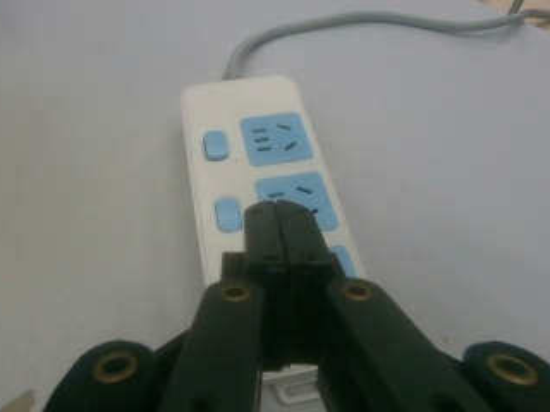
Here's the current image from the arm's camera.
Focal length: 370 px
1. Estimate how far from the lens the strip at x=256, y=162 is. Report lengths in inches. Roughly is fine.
The depth is 8 in.
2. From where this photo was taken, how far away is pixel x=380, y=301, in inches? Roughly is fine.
3 in or so.
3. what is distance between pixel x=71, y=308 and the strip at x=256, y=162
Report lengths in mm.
Approximately 118 mm.
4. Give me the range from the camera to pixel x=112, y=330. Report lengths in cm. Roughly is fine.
The depth is 17 cm.
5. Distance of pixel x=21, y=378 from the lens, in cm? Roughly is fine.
Somewhere near 16 cm.
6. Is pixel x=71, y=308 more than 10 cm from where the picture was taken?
Yes.
